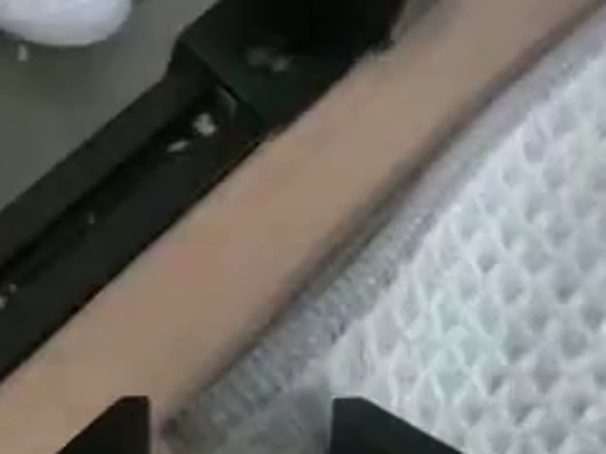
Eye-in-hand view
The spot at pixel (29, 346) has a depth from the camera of 0.117 m.
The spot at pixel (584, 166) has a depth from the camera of 0.151 m.
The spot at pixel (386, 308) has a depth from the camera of 0.127 m.
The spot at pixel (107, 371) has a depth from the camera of 0.119 m.
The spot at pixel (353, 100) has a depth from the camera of 0.150 m.
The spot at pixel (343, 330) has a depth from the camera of 0.123 m.
